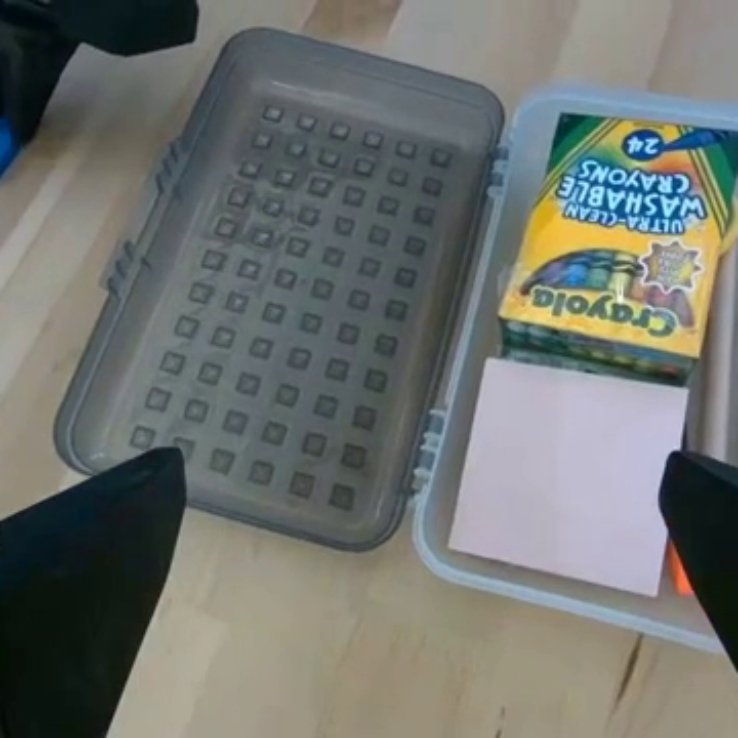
**Can u tell how long the green-and-yellow crayon box @ 634,224 is**
0.10 metres.

